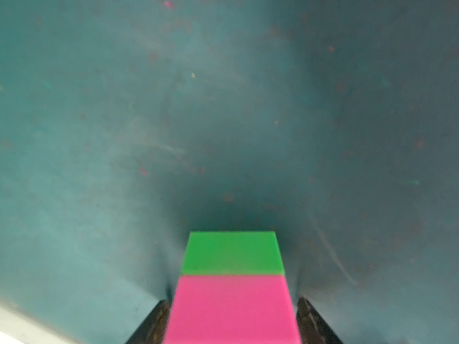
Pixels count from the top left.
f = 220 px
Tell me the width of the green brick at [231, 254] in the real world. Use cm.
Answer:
1.5 cm
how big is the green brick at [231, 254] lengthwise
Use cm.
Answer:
3.2 cm
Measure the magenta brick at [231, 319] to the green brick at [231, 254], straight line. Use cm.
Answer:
2.0 cm
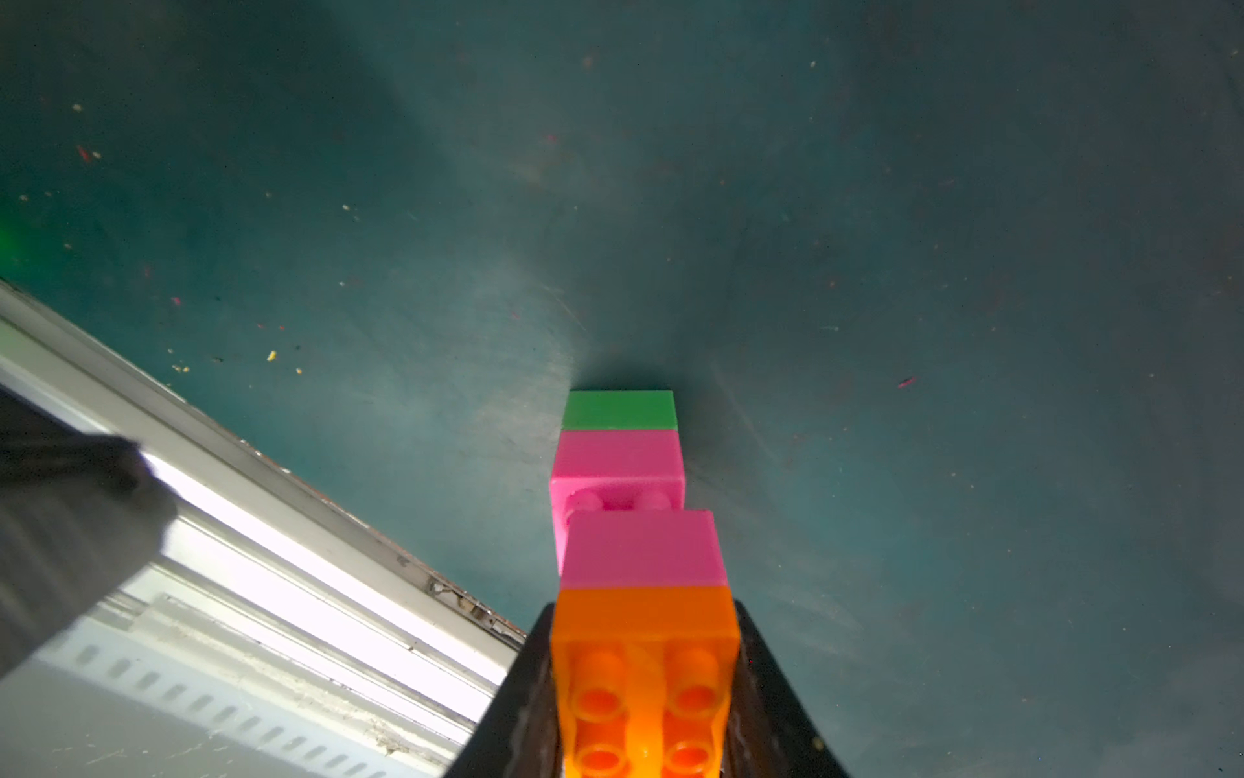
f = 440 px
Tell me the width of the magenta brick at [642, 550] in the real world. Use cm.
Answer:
1.5 cm
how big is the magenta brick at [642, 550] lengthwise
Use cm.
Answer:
2.9 cm
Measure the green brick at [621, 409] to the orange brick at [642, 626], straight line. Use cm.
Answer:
6.3 cm
